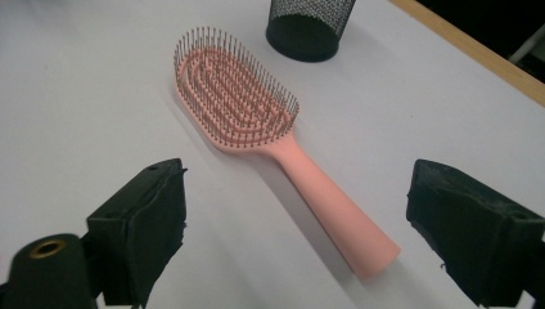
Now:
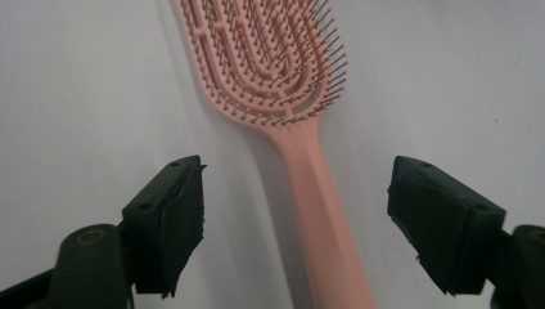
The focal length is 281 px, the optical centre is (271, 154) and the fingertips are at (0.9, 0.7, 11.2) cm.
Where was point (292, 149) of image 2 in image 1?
[284, 152]
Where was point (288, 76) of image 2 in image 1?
[264, 118]
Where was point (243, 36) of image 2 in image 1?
[229, 107]
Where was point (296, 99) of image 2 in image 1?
[274, 128]
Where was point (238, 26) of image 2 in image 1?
[225, 104]
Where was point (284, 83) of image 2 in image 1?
[263, 122]
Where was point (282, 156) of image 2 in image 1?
[279, 163]
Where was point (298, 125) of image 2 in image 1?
[281, 139]
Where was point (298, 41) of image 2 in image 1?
[263, 102]
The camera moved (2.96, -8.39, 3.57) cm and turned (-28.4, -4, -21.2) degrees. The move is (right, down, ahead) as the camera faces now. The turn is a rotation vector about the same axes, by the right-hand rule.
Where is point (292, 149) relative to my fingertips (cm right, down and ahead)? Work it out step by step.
In image 1: (284, 152)
Lens distortion: small
Corrected for the turn = (284, 152) rotated by (28.4, 4, 21.2) degrees = (335, 13)
Disparity in y = 13 - 149 = -136 px
Pixels from centre = 13 - 154 = -141 px
Depth = (focal length · move down - pixels from centre · move ahead) / disparity = (281 · (-8.39) - (-141) · 3.57) / (-136) = (-2357.59 - (-503.37)) / (-136) = -1854.22 / (-136) = 13.6 cm
Right of the camera = (x - centre x) · depth / focal length = (292 - 271) · 13.6 / 281 = 1.0 cm
Down from the camera = (y - centre y) · depth / focal length = (149 - 154) · 13.6 / 281 = -0.2 cm
Offset = (right, down, depth) - fingertips = (1.0, -0.2, 13.6) - (0.9, 0.7, 11.2) = (0.1, -0.9, 2.4) cm
Between the fingers? no
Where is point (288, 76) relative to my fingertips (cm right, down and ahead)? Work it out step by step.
In image 1: (264, 118)
Lens distortion: small
Corrected for the turn = (264, 118) rotated by (28.4, 4, 21.2) degrees = (331, -40)
Disparity in y = -40 - 76 = -116 px
Pixels from centre = -40 - 154 = -194 px
Depth = (focal length · move down - pixels from centre · move ahead) / disparity = (281 · (-8.39) - (-194) · 3.57) / (-116) = (-2357.59 - (-692.58)) / (-116) = -1665.01 / (-116) = 14.4 cm
Right of the camera = (x - centre x) · depth / focal length = (288 - 271) · 14.4 / 281 = 0.9 cm
Down from the camera = (y - centre y) · depth / focal length = (76 - 154) · 14.4 / 281 = -4.0 cm
Offset = (right, down, depth) - fingertips = (0.9, -4.0, 14.4) - (0.9, 0.7, 11.2) = (0.0, -4.7, 3.2) cm
Between the fingers? no
